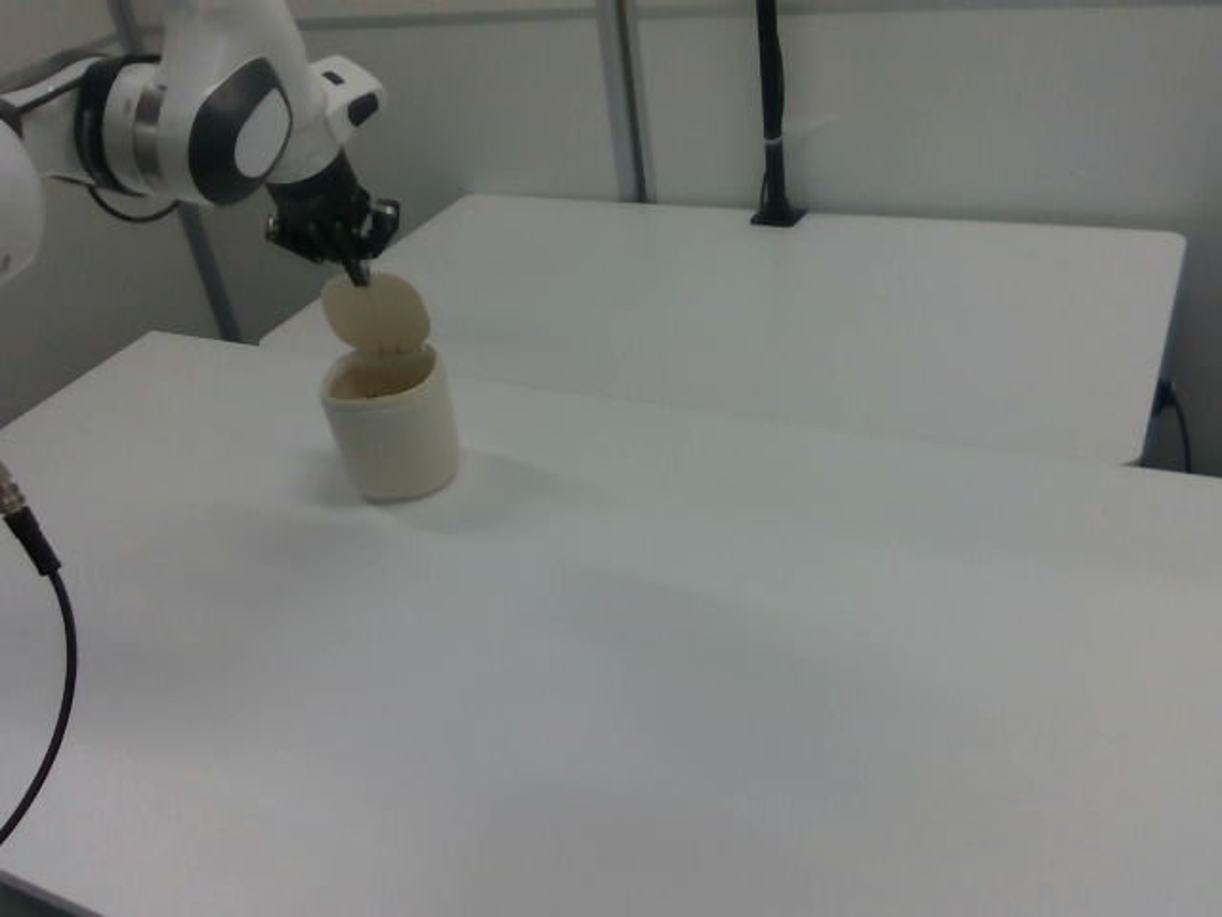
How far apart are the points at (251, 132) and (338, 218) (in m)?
0.206
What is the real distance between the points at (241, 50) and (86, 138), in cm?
13.0
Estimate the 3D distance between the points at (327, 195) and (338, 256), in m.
0.107
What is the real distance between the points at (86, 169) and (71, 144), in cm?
2.1
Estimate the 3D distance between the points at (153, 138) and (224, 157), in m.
0.050
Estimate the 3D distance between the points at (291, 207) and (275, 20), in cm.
18.2
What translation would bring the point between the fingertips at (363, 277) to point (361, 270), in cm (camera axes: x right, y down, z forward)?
0.3, -0.4, -2.2
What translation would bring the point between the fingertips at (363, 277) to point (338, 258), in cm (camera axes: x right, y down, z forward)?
-1.4, -1.1, -4.5
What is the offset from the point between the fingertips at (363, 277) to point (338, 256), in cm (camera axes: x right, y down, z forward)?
-1.3, -1.3, -4.8
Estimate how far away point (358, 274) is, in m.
1.131
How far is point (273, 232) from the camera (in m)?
1.075
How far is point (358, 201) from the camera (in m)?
1.043
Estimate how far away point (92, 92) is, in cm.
84.1
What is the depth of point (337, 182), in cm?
100.5
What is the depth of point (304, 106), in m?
0.928
